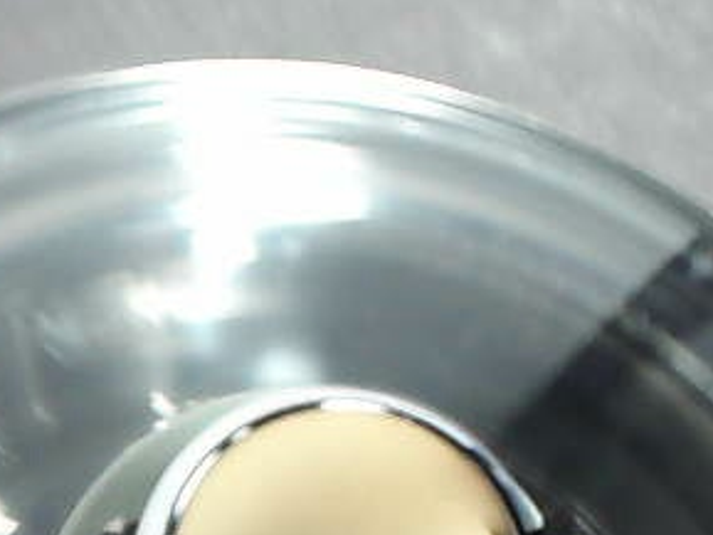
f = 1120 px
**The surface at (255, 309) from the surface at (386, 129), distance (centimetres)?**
About 4.6 cm.

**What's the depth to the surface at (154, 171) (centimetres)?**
22.6 cm from the camera.

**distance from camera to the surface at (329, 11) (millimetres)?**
The surface at (329, 11) sits about 453 mm away.

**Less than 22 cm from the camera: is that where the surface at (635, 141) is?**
Nope.

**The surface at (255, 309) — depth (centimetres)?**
Depth: 22.9 cm.

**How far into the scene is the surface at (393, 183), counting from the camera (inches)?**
The depth is 9.2 in.

